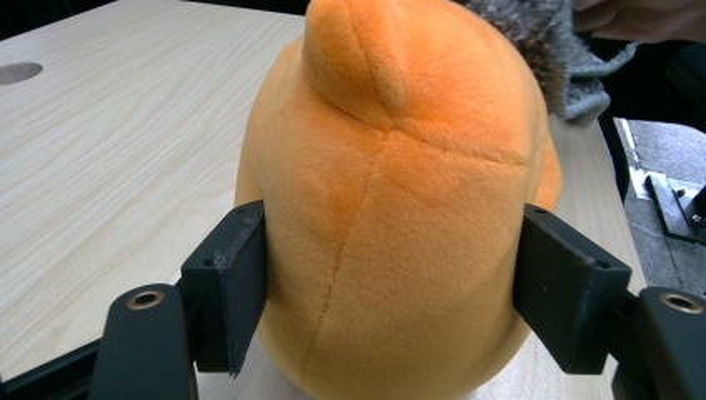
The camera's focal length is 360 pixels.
1. Please report the distance between the lens and the surface at <237, 72>. I need it in centimeters.
In camera coordinates, the surface at <237, 72> has a depth of 34.5 centimetres.
2. 9 centimetres: is the surface at <598, 35> farther than that from the camera? Reply YES or NO.
YES.
3. distance camera the surface at <558, 289>
I need it in centimeters.
The surface at <558, 289> lies at roughly 7.2 centimetres from the camera.
4. The surface at <32, 357> — depth in centimeters?
The surface at <32, 357> lies at roughly 15.1 centimetres from the camera.
5. Of the surface at <668, 207> and the surface at <350, 237>, which sits deeper in the scene?
Between the surface at <668, 207> and the surface at <350, 237>, the greater distance from the camera belongs to the surface at <668, 207>.
6. Let me know the depth of the surface at <663, 32>. I need it in centimeters.
The camera depth at the surface at <663, 32> is 20.5 centimetres.
